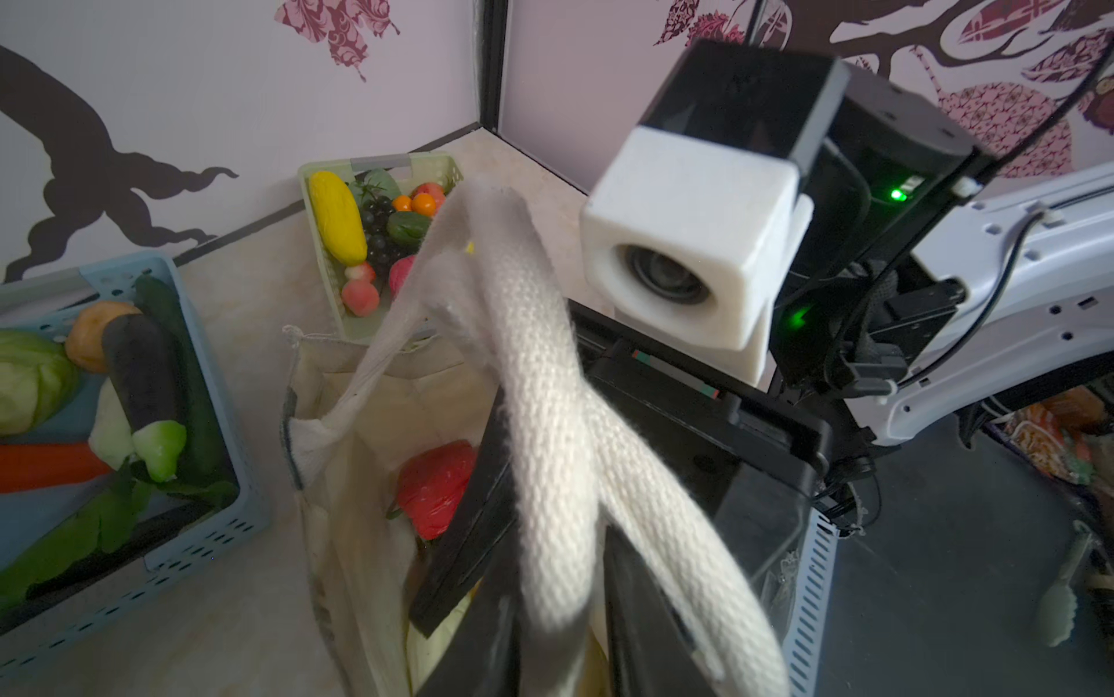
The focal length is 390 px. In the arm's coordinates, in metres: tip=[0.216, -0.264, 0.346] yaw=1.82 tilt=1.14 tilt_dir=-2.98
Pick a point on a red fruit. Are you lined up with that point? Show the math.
Red fruit: pixel (437, 485)
Spot straight below the gripper: (491, 633)
Offset right in the image ≈ -0.060 m
Offset up in the image ≈ 0.094 m
Image right, in the arm's axes = (cos(yaw), sin(yaw)) = (cos(1.82), sin(1.82)) = (-0.247, 0.969)
Image up, in the arm's axes = (-sin(yaw), cos(yaw)) = (-0.969, -0.247)
Move = offset right * image right + offset up * image up = -0.060 * (-0.247, 0.969) + 0.094 * (-0.969, -0.247) = (-0.076, -0.081) m
New position = tip + move = (0.216, -0.264) + (-0.076, -0.081) = (0.140, -0.345) m
Distance to move = sqrt((-0.076)^2 + (-0.081)^2) = 0.111 m
Lined up (within 0.02 m)? 0.111 >= 0.02, so no
